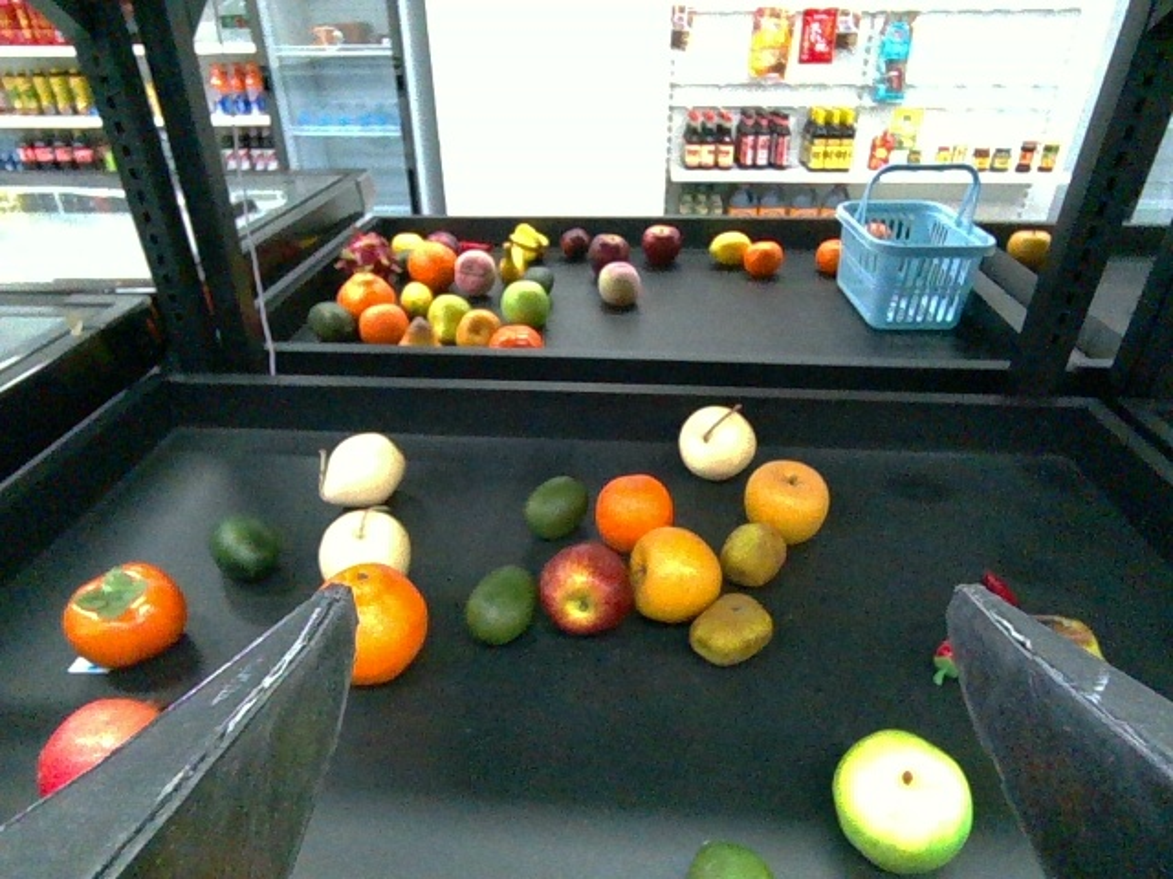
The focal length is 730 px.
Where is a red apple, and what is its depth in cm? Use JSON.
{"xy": [583, 585], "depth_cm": 63.1}
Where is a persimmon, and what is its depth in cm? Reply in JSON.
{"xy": [123, 612], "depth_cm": 59.5}
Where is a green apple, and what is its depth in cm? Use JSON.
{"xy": [904, 801], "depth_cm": 46.7}
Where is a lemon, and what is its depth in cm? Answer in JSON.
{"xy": [728, 248], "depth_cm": 156.6}
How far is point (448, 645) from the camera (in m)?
0.647
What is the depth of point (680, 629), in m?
0.662
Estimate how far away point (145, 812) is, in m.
0.061
